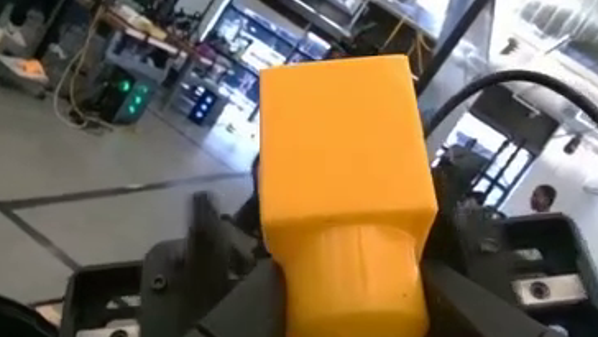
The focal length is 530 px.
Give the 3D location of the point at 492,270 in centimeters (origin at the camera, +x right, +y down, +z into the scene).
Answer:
(6.2, 3.3, 16.8)

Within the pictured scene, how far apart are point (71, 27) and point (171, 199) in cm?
173.2

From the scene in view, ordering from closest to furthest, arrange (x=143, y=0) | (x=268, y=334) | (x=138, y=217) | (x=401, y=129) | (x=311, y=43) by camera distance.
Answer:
(x=268, y=334) < (x=401, y=129) < (x=138, y=217) < (x=143, y=0) < (x=311, y=43)

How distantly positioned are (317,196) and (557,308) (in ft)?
0.395

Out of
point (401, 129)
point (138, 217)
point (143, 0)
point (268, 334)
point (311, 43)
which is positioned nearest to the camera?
point (268, 334)

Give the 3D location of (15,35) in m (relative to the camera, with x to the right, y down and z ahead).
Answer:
(-2.139, -1.003, 4.041)

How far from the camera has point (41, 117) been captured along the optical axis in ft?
12.600

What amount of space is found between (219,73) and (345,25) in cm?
143.6

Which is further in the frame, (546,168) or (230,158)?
(230,158)

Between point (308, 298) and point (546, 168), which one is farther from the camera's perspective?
point (546, 168)

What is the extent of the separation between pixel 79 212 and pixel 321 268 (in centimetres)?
306.9

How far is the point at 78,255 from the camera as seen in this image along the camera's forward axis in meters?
2.513

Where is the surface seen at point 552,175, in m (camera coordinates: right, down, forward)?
(2.418, 0.064, 5.032)

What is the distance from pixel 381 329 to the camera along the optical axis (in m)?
0.088

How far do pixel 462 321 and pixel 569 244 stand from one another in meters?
0.129

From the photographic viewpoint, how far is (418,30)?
5.388m

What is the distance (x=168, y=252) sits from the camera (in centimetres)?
18.3

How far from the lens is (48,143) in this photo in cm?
350.1

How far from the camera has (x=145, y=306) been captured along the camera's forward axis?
0.563 ft

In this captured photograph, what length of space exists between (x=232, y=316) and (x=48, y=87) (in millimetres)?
4542

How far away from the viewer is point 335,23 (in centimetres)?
562.5

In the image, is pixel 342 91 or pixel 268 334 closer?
pixel 268 334

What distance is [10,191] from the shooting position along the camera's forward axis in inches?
106.47
